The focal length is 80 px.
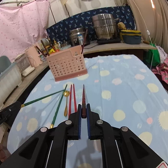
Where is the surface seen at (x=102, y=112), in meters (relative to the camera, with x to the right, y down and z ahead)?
(0.053, 0.083, 0.216)

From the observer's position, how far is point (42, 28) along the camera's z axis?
97.6 centimetres

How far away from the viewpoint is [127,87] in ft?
0.87

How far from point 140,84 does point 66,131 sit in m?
0.30

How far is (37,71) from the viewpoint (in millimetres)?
601

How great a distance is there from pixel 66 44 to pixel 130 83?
1.13 m

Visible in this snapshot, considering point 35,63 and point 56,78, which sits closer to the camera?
point 56,78

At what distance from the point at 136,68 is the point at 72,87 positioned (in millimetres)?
333

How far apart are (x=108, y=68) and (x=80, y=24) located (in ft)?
3.40

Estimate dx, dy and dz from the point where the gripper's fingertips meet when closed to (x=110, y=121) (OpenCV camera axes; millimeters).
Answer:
(69, 56, 60)

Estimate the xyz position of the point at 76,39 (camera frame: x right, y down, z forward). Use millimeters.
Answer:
(-89, -561, 891)

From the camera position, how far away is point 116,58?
48.2 cm

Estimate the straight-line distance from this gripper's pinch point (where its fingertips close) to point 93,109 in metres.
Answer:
0.12

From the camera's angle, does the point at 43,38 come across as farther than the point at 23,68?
Yes

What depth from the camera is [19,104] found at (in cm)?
14.4

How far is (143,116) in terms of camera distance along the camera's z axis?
0.530 ft

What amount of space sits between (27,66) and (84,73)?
0.63 metres

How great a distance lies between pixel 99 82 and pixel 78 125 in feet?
0.88

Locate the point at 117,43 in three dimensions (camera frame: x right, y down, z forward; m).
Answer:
(0.356, -0.433, 0.730)

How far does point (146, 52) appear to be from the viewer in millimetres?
659

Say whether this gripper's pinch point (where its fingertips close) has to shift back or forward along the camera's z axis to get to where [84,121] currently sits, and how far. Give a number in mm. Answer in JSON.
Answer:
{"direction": "forward", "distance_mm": 82}

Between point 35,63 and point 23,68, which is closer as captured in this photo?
point 23,68

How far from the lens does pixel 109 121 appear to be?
18.8cm

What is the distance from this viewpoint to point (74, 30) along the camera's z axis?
2.775 feet

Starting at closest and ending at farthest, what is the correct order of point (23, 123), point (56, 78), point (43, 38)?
point (23, 123) → point (56, 78) → point (43, 38)

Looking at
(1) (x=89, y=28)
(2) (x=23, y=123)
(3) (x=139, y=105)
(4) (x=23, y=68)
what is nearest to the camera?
(3) (x=139, y=105)

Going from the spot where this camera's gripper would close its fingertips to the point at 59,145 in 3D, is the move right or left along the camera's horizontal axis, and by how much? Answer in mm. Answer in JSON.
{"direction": "left", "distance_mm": 19}
